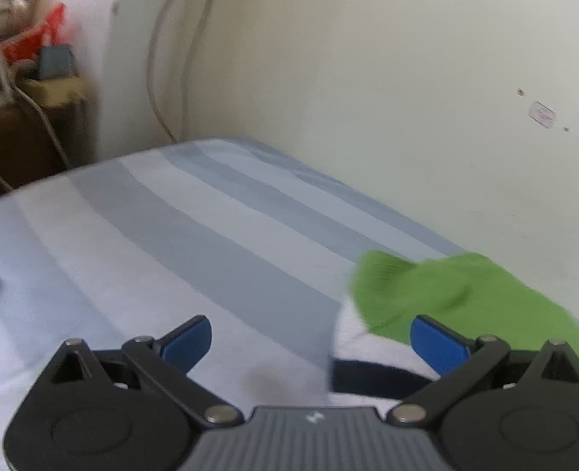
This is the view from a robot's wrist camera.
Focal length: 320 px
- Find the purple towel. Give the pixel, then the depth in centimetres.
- I can't spot any purple towel.
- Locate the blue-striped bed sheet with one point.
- (178, 241)
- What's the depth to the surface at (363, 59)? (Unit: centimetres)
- The surface at (363, 59) is at a depth of 40.5 cm.
